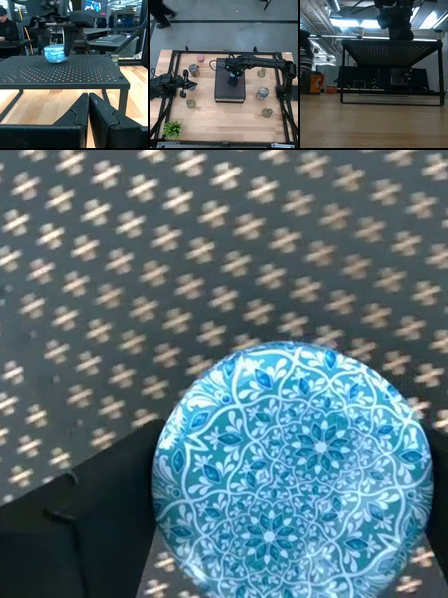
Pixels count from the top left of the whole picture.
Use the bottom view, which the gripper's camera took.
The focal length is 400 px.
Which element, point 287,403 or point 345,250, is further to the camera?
point 345,250

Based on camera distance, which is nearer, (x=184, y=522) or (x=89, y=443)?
(x=184, y=522)

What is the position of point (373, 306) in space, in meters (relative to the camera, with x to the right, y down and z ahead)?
(0.046, -0.021, 0.121)

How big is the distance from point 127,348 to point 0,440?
2.13 inches

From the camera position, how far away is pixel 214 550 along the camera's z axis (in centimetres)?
8.6

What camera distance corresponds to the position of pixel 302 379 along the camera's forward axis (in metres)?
0.08

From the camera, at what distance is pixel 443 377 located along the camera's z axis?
0.398 feet

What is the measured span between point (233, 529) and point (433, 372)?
80 mm

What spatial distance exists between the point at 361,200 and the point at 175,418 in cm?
8.5

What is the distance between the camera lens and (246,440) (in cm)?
8.3

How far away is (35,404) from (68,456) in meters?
0.02

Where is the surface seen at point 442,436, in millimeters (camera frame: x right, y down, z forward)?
(51, 15, 91)

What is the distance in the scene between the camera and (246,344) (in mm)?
126

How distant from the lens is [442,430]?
0.12 metres

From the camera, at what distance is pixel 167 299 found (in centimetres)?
12.7

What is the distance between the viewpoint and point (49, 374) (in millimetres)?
134

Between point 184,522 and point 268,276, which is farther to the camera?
point 268,276
